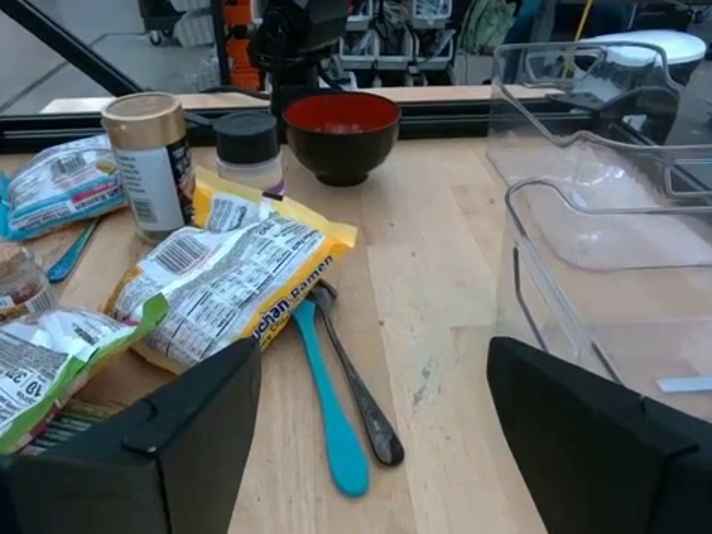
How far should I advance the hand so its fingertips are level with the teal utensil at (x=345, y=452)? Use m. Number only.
0.107
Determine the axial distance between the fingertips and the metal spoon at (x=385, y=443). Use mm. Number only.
114
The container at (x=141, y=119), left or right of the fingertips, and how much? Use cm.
14.3 to the left
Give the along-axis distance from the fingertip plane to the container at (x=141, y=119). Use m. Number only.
0.266
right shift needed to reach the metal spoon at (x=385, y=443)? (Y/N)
Y
